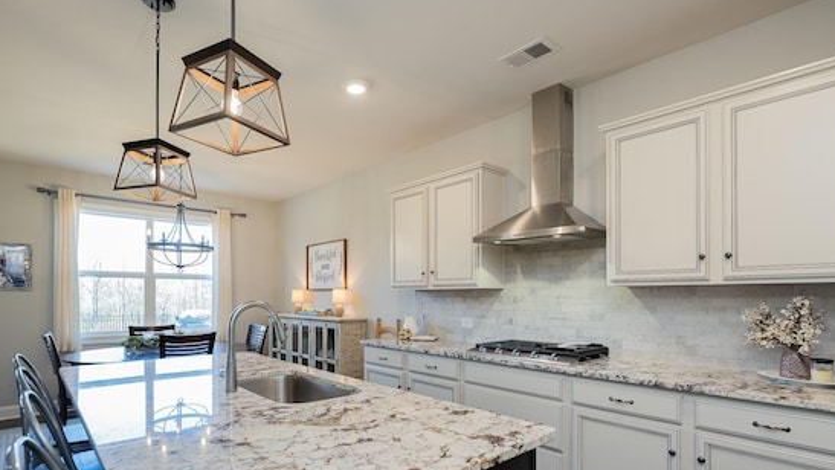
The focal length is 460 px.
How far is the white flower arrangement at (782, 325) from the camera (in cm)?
202.5
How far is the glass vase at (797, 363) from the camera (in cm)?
202.0
